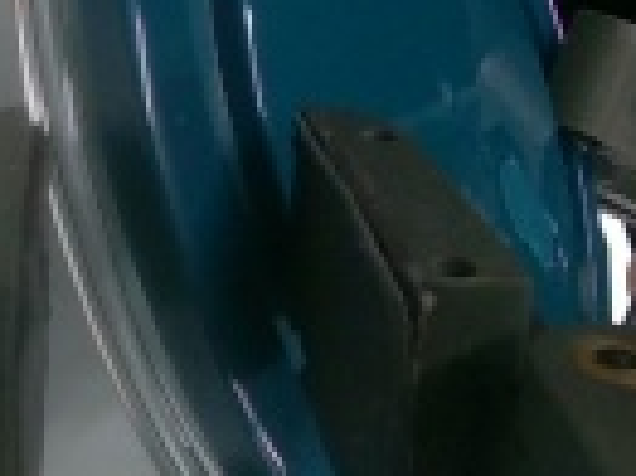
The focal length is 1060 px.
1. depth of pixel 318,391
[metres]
0.099 m
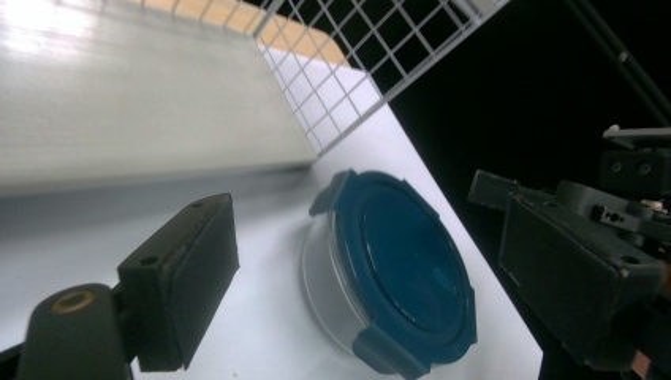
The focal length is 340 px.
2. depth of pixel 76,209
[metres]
0.177 m
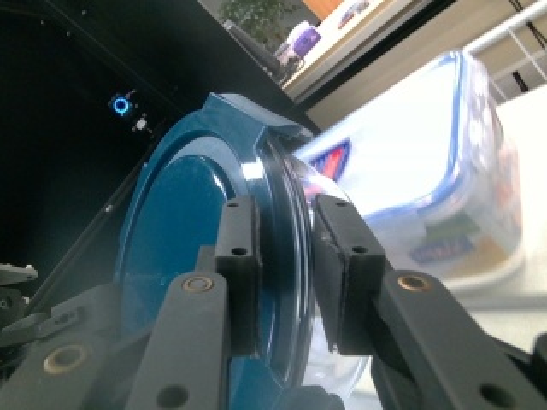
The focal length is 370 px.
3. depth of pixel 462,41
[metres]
1.276 m
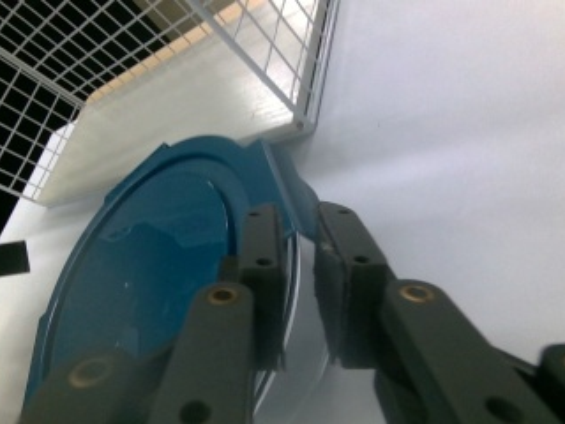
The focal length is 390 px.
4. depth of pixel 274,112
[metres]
0.243 m
